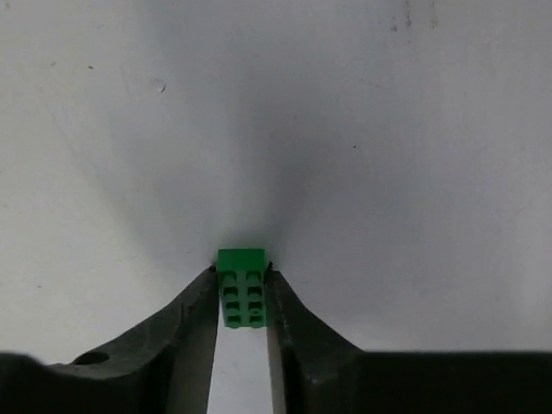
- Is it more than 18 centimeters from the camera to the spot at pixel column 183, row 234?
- No
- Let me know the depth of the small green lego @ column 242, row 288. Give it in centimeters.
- 14.4 centimeters
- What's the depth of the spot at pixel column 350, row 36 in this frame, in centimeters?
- 9.9 centimeters
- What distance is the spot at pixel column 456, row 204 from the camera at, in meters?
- 0.132 meters
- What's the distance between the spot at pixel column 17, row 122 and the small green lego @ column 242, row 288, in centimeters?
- 8.3 centimeters
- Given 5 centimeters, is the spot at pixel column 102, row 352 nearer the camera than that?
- No
